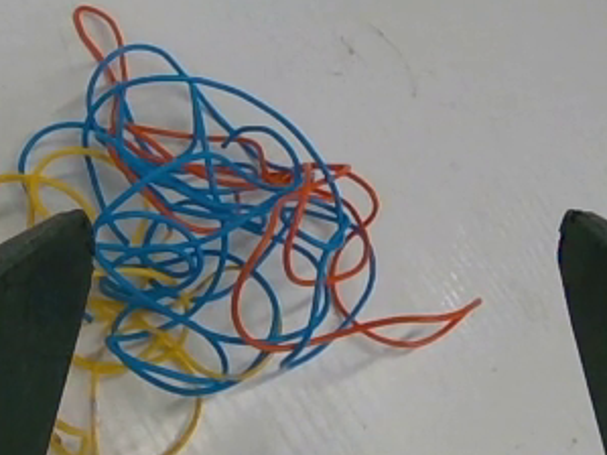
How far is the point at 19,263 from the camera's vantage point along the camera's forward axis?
0.119 metres

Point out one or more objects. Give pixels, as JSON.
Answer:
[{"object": "cables", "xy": [195, 228]}]

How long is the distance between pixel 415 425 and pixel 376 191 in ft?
0.264

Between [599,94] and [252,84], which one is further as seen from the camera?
[599,94]

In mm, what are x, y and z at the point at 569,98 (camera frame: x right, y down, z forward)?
(113, -55, 330)

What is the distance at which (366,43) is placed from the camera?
30.8cm

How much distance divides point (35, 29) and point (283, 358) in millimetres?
138

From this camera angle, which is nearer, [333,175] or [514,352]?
[333,175]

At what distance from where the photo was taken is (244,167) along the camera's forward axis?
10.63 inches

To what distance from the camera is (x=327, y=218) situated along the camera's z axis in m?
0.271

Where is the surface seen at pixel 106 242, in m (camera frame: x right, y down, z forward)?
(-0.060, 0.004, 0.249)

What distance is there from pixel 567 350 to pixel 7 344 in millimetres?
221

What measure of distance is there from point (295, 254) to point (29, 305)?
0.493 feet

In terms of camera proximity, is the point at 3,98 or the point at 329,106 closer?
the point at 3,98

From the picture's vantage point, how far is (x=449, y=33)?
12.71 inches

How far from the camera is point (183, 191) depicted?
24.1 cm

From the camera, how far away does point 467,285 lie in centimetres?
28.4

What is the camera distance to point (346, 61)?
0.302 m
